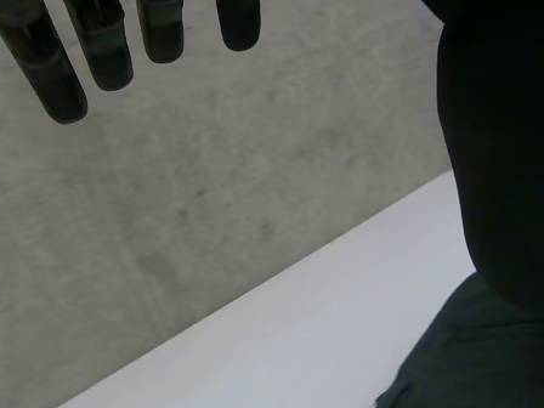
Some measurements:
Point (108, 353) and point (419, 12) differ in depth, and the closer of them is point (108, 353).
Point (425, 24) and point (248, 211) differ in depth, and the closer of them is point (248, 211).
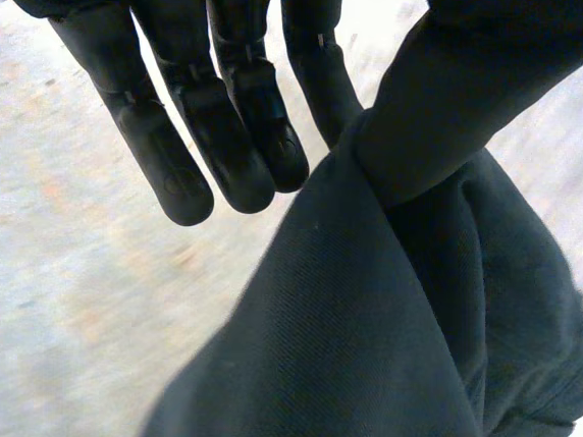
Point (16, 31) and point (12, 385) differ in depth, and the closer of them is point (12, 385).
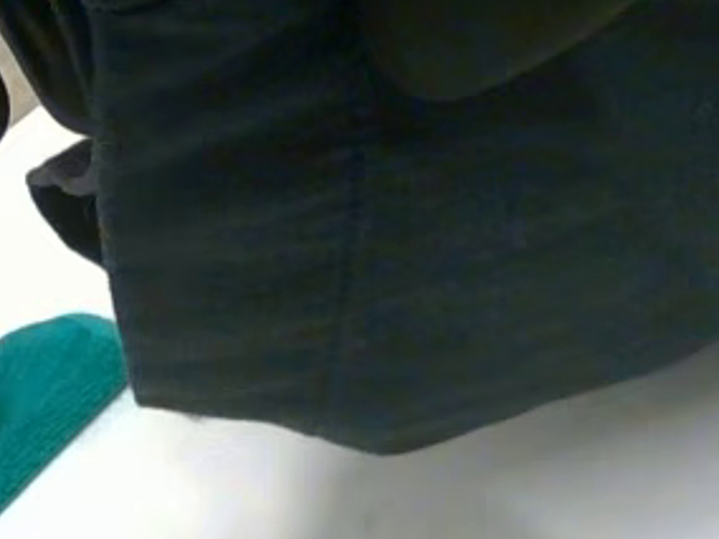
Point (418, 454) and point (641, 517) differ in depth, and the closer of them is point (641, 517).
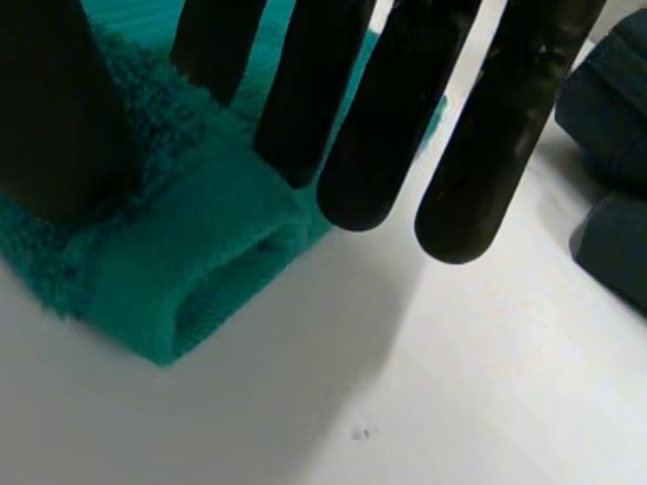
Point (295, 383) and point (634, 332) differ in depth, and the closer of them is point (295, 383).
